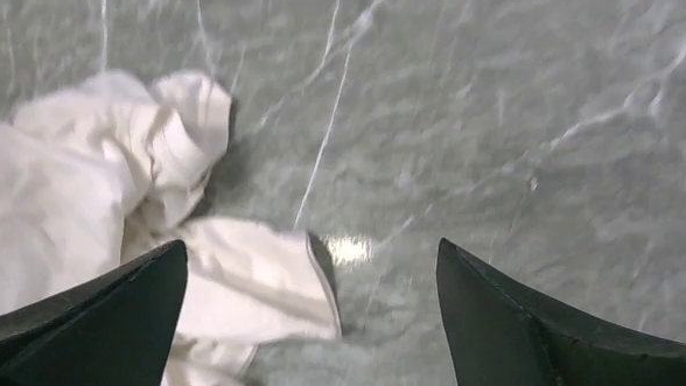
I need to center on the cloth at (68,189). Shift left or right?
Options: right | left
left
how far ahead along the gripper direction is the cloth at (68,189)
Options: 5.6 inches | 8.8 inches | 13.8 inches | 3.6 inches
5.6 inches
